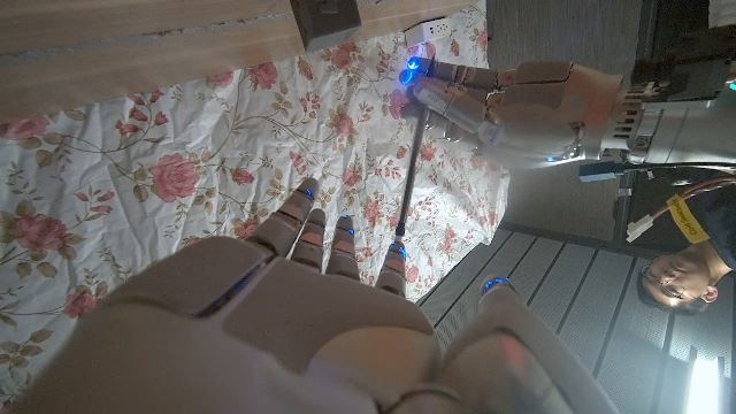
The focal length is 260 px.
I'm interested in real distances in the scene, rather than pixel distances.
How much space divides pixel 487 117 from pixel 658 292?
58.43 inches

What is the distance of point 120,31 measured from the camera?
0.228m

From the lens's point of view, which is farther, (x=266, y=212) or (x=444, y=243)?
(x=444, y=243)

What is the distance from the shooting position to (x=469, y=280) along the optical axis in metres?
1.965

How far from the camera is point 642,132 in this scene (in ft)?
0.622

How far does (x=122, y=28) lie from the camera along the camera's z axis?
224 millimetres

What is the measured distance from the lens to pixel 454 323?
5.602 ft

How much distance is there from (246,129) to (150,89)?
0.159m

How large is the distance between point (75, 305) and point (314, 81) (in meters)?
0.596

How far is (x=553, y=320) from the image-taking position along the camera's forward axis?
152.4cm

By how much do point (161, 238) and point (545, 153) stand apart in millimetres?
619

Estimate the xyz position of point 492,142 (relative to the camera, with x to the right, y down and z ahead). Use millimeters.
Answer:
(102, -58, 219)

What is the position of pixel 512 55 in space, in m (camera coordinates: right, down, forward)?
(0.903, -0.961, 1.669)

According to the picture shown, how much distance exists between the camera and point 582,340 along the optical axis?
1383 mm

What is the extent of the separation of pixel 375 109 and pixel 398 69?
159 mm

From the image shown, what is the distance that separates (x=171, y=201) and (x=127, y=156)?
0.093 metres

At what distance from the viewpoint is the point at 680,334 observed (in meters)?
1.258

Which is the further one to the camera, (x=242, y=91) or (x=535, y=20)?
(x=535, y=20)

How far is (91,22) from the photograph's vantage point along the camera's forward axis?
20.2 cm

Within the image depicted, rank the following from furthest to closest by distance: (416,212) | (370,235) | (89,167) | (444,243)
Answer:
(444,243)
(416,212)
(370,235)
(89,167)

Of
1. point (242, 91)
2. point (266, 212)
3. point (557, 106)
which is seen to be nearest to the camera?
point (557, 106)

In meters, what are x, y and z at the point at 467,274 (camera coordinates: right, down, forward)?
(0.742, 0.420, 2.019)

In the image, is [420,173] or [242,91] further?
[420,173]
